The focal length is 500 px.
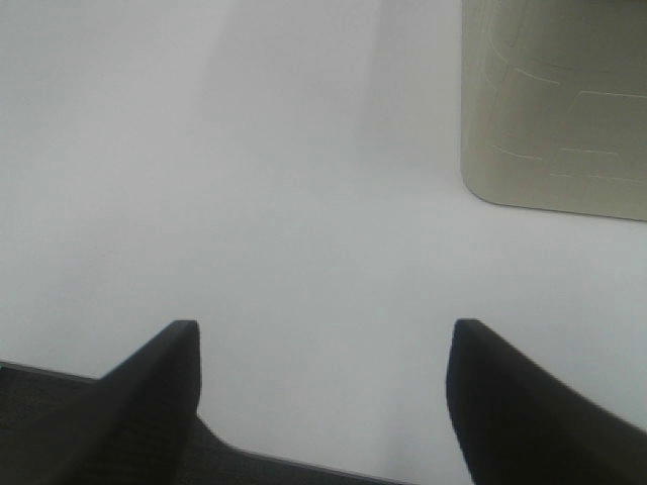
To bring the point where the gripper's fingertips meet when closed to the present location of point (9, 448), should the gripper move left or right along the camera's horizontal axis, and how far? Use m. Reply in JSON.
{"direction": "left", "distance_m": 0.043}

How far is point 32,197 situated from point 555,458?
424 millimetres

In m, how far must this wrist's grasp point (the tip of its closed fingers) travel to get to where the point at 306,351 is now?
0.22

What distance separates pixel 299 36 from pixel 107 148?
214 millimetres

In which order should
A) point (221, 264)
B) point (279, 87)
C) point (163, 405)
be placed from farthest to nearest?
point (279, 87), point (221, 264), point (163, 405)

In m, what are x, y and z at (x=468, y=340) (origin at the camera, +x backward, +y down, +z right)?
(-0.106, 0.024, 0.030)

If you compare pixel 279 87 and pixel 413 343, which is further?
pixel 279 87

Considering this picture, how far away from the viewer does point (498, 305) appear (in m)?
0.35

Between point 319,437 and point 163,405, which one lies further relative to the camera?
point 319,437

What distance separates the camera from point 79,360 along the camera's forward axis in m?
0.33

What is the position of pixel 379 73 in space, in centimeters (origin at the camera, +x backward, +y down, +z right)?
(-47.7, -14.3, 5.3)

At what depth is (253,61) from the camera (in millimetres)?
487

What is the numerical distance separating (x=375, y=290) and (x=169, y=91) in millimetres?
267

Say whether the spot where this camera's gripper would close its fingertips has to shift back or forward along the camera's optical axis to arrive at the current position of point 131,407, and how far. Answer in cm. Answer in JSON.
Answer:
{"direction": "back", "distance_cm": 3.9}

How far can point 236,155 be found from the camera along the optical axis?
42.5cm

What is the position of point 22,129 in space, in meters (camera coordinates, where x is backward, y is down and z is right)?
(-0.440, -0.082, -0.259)

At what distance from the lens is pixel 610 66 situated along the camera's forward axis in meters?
0.27

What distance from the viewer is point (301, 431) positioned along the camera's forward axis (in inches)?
12.12

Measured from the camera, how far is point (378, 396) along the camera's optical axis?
0.32m

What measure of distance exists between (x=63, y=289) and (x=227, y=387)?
0.461 ft

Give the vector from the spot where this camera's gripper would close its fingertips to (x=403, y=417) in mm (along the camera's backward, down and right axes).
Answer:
(-192, 87, 49)

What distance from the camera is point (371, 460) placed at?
299 millimetres

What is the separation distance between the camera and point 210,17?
0.52m

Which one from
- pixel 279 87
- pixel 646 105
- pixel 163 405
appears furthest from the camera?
pixel 279 87

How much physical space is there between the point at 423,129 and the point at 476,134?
80mm

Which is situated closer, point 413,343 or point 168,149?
point 413,343

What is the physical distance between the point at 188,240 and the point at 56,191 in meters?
0.12
